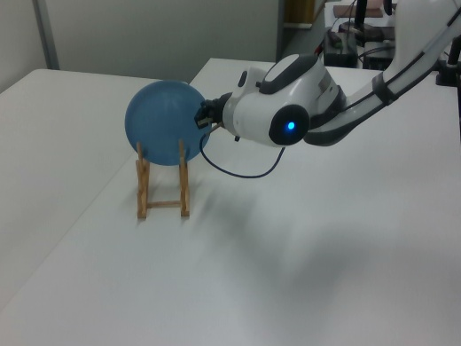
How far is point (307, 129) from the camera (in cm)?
89.6
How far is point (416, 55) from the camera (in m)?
0.86
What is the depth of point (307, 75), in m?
0.91
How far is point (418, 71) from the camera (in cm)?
88.0
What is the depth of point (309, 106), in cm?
89.6
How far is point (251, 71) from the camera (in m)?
1.00
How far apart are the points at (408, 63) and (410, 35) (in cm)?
5.1
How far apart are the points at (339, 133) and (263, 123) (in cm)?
16.0
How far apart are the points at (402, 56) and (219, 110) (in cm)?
33.9
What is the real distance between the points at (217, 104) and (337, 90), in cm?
23.5
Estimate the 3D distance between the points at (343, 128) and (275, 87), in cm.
14.9
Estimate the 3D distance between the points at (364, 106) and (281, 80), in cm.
15.7
